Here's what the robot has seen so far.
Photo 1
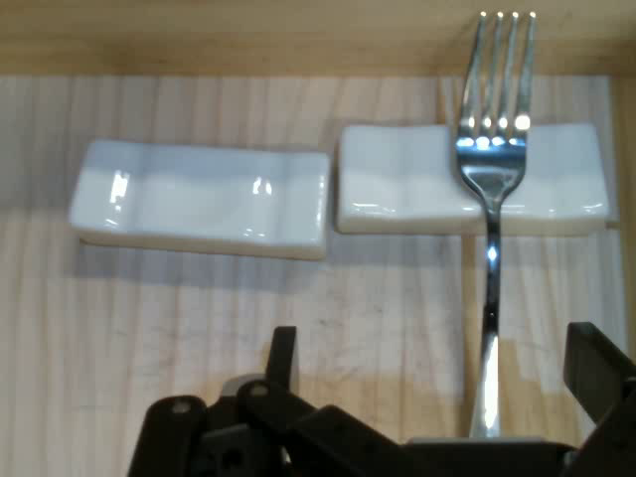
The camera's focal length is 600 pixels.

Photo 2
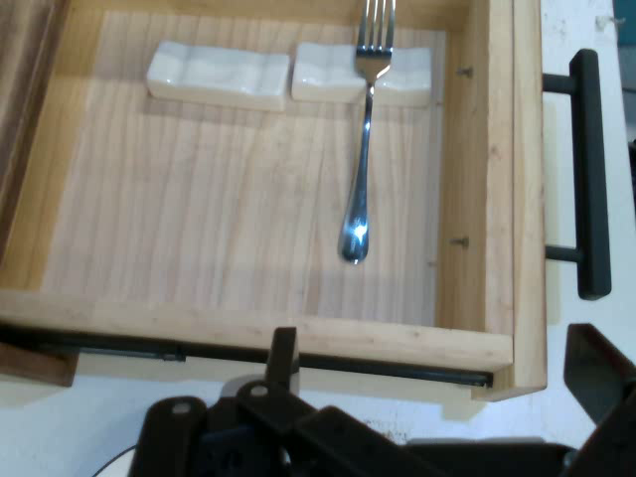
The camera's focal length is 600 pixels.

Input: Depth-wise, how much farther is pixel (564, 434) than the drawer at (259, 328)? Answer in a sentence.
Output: The difference in camera distance, pixel (564, 434) minus the drawer at (259, 328), is 0.073 m.
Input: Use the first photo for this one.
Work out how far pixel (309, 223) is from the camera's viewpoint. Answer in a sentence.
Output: Pixel (309, 223) sits 0.240 m from the camera.
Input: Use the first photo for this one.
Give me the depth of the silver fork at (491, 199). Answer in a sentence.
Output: The distance between the camera and the silver fork at (491, 199) comes out to 0.233 m.
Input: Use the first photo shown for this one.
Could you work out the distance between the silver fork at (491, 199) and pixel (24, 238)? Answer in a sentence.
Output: The distance from the silver fork at (491, 199) to pixel (24, 238) is 0.198 m.
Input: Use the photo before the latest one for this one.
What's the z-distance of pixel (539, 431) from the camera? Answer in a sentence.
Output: The distance between the camera and pixel (539, 431) comes out to 0.235 m.
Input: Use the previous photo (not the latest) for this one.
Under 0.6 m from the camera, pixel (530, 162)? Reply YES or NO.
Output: YES
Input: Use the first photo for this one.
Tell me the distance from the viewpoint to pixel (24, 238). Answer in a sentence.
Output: The estimated depth of pixel (24, 238) from the camera is 0.265 m.
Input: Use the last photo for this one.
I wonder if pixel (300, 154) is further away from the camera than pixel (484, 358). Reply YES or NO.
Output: YES
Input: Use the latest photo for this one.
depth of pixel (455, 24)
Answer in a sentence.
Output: Measured from the camera, pixel (455, 24) is 0.470 m away.
